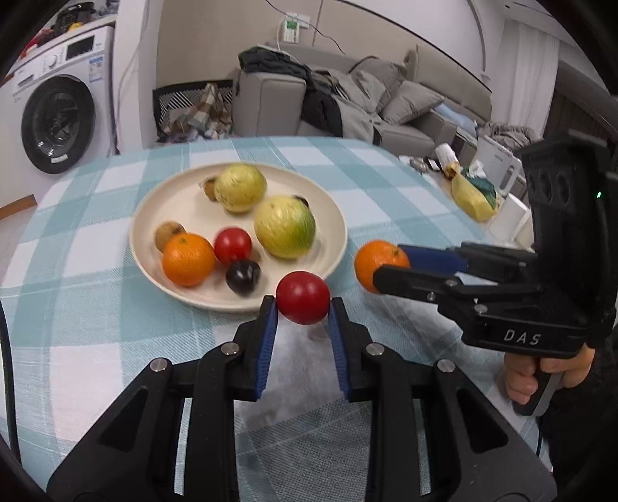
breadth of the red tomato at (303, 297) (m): 0.027
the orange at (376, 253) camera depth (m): 0.151
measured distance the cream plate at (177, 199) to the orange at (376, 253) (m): 0.205
